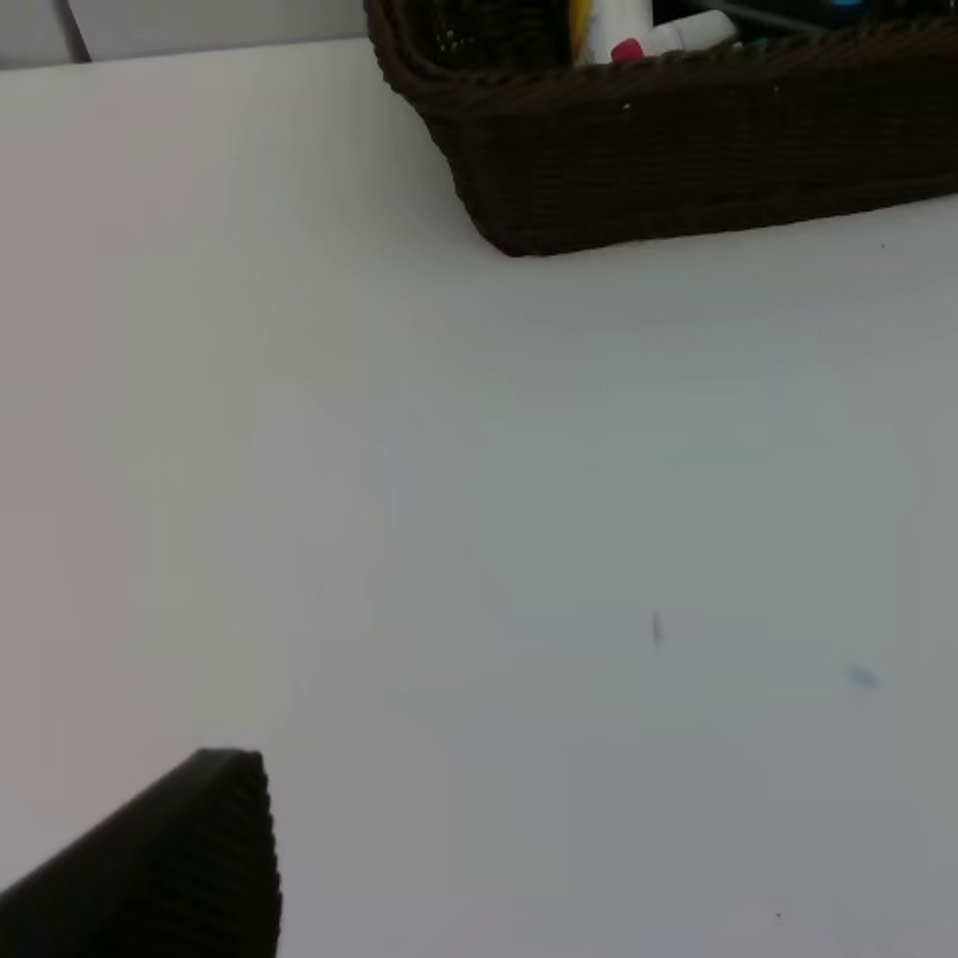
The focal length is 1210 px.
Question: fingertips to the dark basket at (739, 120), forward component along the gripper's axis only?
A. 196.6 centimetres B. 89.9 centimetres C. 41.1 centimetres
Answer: C

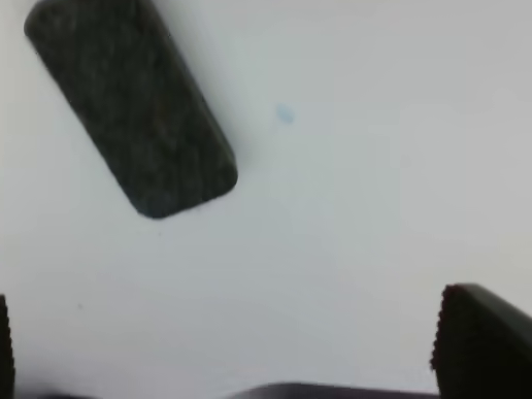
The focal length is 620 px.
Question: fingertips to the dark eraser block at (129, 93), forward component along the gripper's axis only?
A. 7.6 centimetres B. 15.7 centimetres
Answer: B

